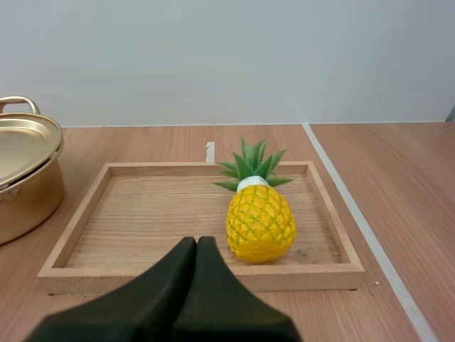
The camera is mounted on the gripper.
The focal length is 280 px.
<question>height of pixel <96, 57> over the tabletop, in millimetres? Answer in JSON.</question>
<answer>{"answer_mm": 114}</answer>
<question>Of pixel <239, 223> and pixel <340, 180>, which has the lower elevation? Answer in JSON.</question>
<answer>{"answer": "pixel <340, 180>"}</answer>
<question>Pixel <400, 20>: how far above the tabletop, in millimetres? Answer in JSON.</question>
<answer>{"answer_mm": 162}</answer>
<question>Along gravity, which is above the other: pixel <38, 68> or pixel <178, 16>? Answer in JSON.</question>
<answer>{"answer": "pixel <178, 16>"}</answer>
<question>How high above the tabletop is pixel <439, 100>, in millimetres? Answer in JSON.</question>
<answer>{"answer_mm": 40}</answer>
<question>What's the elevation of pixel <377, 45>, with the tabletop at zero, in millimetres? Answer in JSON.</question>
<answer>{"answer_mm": 129}</answer>
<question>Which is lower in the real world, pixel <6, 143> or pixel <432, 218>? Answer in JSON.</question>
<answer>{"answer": "pixel <432, 218>"}</answer>
